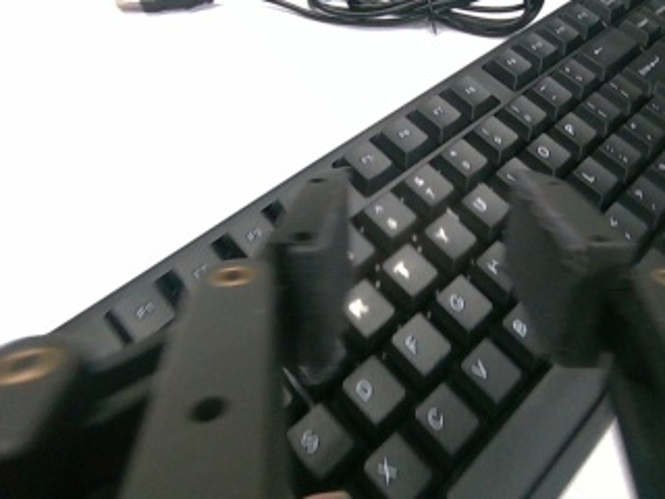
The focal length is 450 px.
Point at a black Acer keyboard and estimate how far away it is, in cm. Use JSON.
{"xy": [636, 98], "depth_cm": 19.2}
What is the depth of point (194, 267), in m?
0.134
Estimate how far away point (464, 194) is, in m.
0.162
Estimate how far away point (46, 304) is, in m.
0.143
